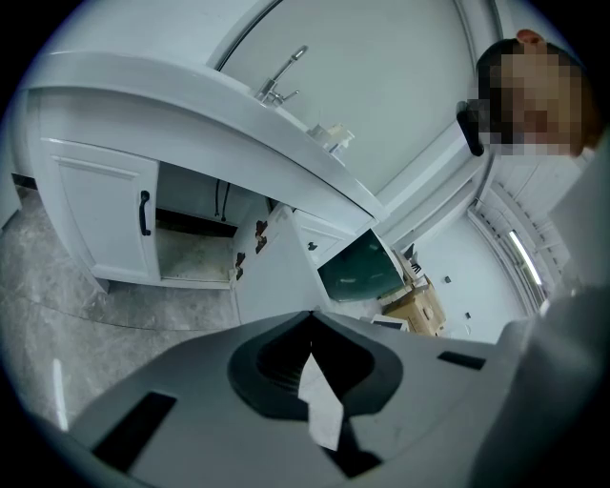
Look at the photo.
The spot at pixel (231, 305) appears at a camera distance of 0.667 m.
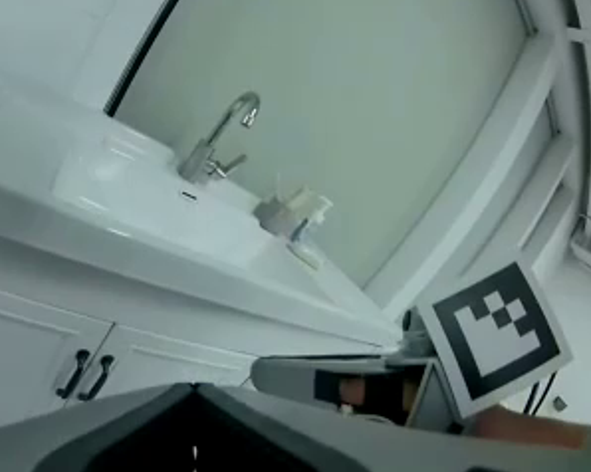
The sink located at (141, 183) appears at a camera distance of 0.590 m.
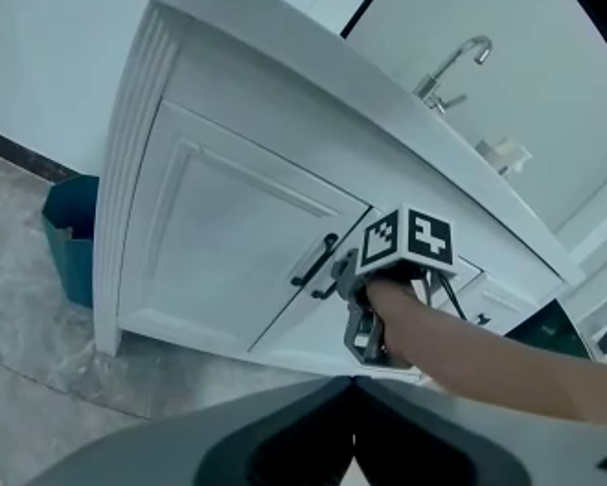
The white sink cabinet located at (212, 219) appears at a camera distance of 0.384 m.
